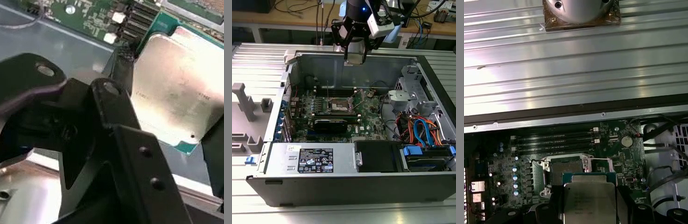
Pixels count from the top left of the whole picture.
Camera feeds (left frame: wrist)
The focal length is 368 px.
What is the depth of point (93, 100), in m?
0.108
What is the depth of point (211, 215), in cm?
9.0
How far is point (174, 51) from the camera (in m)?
0.144
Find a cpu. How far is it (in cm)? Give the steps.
Position in the image: (193, 92)
Edge pixels: (135, 60), (223, 113)
Size in pixels = sqrt((223 - 135)**2 + (113 - 60)**2) = 103 px
Actual size ~ 4.3 cm
Distance from the camera = focal length * actual size / size in pixels = 368 * 4.3 / 103 = 15.4 cm
